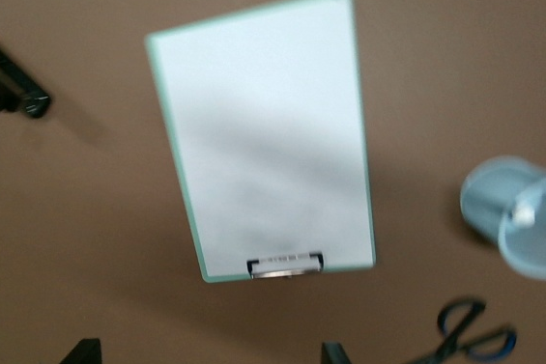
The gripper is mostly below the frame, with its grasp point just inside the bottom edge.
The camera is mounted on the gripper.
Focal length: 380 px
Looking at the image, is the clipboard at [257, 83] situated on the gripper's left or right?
Right, as far as I can tell.
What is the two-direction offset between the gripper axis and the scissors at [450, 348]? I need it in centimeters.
Shift 28.4 centimeters right and 14.5 centimeters down.
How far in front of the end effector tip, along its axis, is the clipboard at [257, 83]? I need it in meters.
About 0.272 meters.
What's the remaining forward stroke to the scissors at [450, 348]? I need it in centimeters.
Estimated 29.2 centimeters.
